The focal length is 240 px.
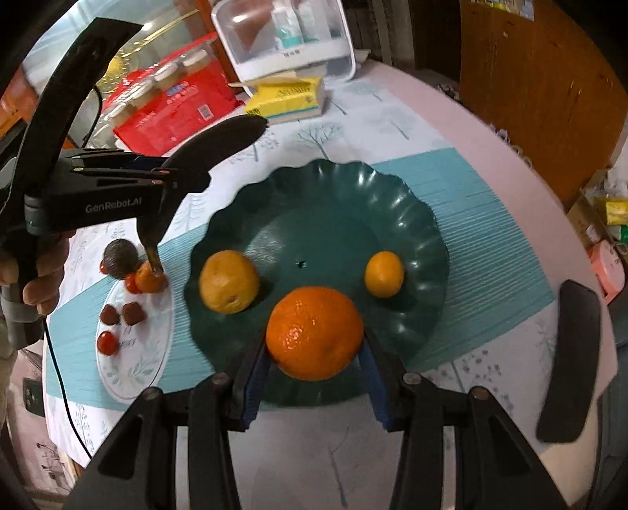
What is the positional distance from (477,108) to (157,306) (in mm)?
2234

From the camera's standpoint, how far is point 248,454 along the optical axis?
6.07 inches

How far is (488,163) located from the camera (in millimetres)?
229

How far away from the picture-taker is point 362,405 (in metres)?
0.16

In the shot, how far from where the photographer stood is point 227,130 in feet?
0.50

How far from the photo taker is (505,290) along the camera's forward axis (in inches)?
6.47

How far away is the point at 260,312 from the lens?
8.06 inches

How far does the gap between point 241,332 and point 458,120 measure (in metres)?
0.42

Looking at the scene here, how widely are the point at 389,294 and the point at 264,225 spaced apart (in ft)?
0.49

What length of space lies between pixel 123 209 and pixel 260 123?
0.12m

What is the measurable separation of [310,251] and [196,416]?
17.8cm

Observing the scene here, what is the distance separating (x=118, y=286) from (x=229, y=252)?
261mm

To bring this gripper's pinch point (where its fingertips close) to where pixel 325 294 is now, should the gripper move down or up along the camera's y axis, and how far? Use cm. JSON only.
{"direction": "up", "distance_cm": 2.5}

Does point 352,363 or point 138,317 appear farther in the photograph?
point 138,317

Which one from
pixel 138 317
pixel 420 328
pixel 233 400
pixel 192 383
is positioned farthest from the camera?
pixel 138 317

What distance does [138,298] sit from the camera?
260 mm

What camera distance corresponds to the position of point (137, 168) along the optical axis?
0.14 m

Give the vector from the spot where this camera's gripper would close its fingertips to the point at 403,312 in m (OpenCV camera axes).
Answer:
(0.065, -0.004, 0.040)

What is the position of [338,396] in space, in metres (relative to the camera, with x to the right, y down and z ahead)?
(0.015, 0.083, 0.142)

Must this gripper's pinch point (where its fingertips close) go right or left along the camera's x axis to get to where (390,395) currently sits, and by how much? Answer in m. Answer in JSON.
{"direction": "right", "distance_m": 0.024}

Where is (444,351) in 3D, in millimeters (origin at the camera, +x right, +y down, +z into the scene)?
(101, 64, 160)

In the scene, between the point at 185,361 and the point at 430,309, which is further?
the point at 185,361

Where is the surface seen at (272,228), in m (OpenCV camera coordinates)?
(-0.044, -0.042, 0.243)

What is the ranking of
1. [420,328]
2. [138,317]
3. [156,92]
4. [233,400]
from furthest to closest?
[156,92] > [138,317] > [420,328] > [233,400]

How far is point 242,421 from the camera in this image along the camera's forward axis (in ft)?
0.21

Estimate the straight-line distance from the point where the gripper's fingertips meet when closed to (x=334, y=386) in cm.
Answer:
4.9

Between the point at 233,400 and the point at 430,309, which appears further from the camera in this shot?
the point at 430,309
